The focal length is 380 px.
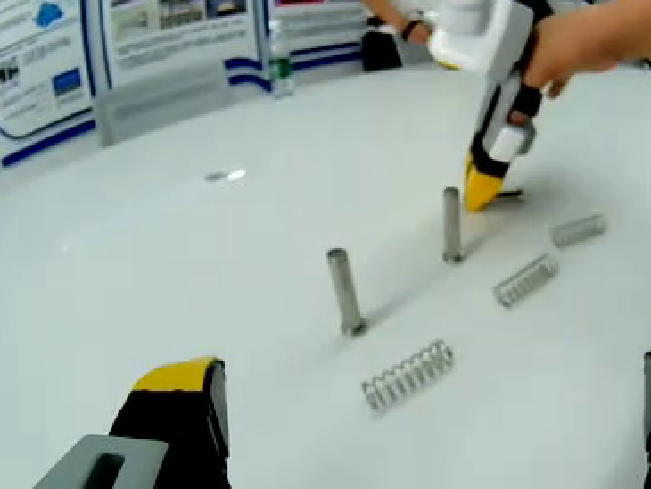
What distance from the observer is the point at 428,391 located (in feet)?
0.602

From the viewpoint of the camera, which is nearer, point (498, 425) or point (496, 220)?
point (498, 425)

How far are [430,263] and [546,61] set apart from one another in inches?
6.82

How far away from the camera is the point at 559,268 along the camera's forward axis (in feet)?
0.761

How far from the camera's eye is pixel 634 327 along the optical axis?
0.169m

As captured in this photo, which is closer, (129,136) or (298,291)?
(298,291)

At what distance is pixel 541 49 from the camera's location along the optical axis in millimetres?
210

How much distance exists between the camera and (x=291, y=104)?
35.66 inches

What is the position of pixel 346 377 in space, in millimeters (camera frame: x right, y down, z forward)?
(9, 74, 203)

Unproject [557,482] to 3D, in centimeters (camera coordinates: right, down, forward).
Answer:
(8.9, 11.0, 11.9)

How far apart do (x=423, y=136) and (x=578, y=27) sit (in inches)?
13.76

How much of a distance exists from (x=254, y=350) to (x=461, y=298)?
5.42 inches

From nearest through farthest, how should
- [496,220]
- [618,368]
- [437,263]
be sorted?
[618,368] < [437,263] < [496,220]

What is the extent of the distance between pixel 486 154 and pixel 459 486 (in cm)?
24.7

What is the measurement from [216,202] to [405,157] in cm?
24.2

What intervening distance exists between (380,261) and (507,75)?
169 millimetres

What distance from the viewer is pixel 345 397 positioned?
0.192m

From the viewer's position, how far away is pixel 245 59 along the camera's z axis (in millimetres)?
2018

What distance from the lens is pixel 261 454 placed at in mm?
170

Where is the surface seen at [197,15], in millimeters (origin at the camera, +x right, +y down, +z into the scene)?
(-795, -1189, 1743)

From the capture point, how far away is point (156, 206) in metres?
0.463

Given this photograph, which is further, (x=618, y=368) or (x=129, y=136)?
(x=129, y=136)

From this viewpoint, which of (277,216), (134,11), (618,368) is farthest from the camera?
(134,11)
